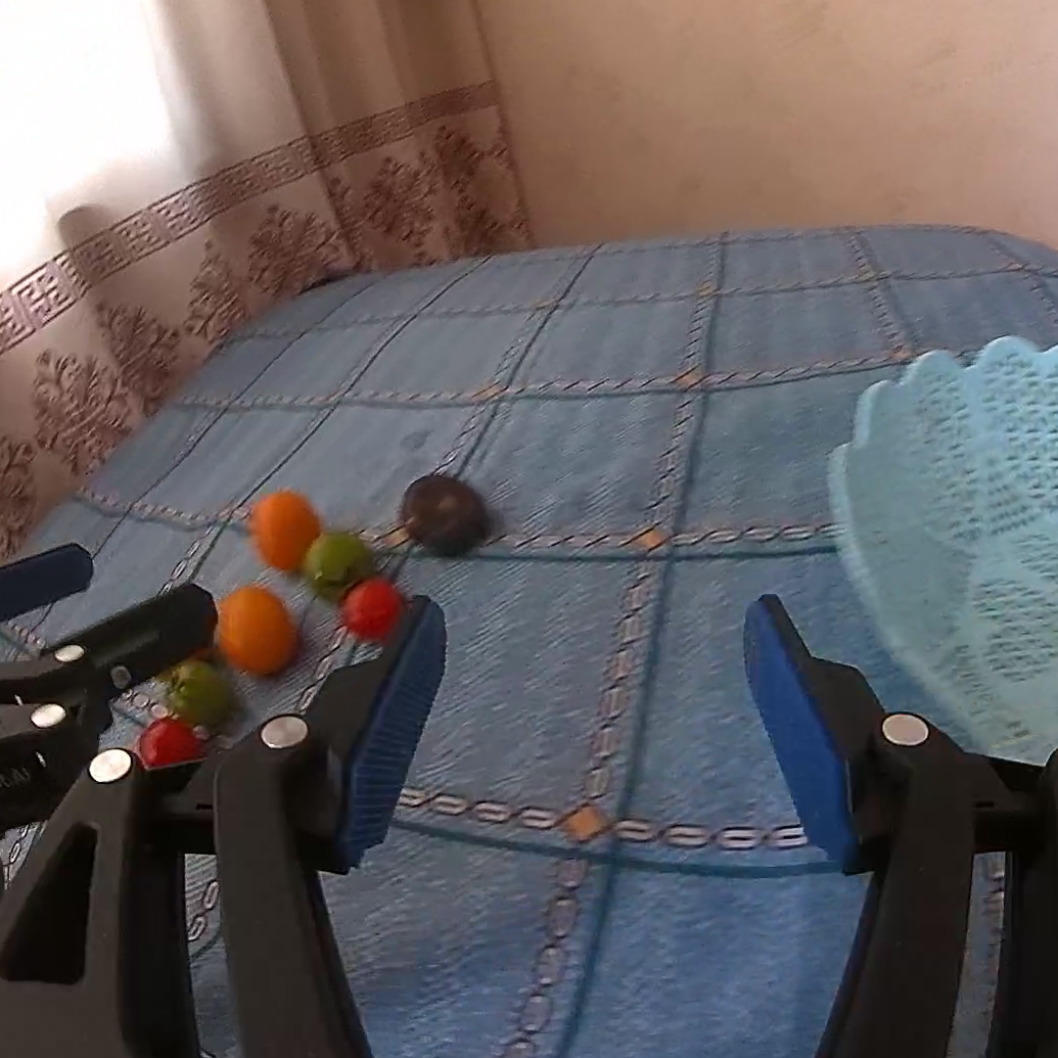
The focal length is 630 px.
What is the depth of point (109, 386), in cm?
46.1
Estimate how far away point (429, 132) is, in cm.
109.3
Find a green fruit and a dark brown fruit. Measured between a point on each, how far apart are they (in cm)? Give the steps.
Green fruit: pixel (337, 563), depth ≈ 25.9 cm
Dark brown fruit: pixel (445, 516), depth ≈ 27.9 cm
Offset in the image plane ≈ 5.0 cm
Depth offset = 27.9 - 25.9 = 2.0 cm
Distance = √(offset in the image plane² + depth offset²) = √(5.0² + 2.0²) = 5.4 cm
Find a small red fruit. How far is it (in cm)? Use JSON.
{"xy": [371, 609], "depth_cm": 24.1}
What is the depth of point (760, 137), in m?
1.04
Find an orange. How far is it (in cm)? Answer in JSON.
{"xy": [258, 637], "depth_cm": 23.1}
